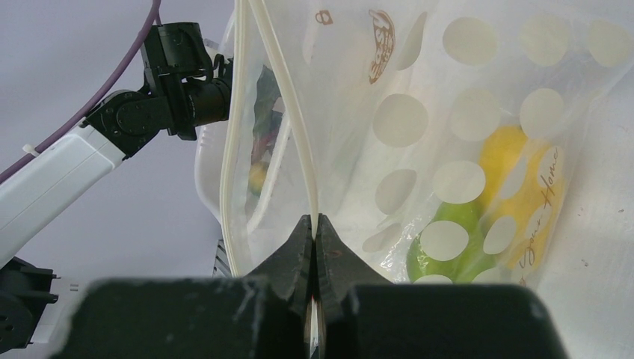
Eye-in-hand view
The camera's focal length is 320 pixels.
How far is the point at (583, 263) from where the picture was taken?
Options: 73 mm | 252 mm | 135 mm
252 mm
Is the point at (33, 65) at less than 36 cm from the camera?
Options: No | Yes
No
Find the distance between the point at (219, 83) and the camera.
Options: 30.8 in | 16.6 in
16.6 in
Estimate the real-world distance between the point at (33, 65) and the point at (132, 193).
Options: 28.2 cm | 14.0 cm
28.2 cm
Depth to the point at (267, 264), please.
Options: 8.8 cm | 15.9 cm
8.8 cm
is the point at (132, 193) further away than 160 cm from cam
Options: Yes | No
No
